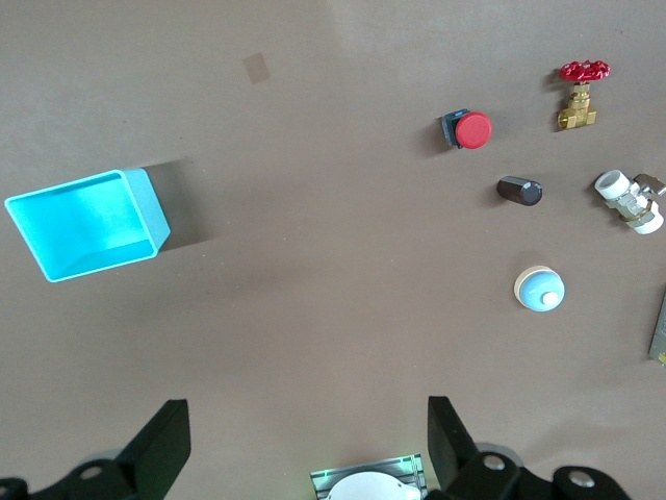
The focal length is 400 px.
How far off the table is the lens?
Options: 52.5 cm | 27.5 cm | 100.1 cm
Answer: 52.5 cm
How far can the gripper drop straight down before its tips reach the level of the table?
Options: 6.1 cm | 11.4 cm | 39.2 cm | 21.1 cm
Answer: 39.2 cm
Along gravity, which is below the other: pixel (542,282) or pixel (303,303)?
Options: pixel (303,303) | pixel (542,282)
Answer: pixel (303,303)
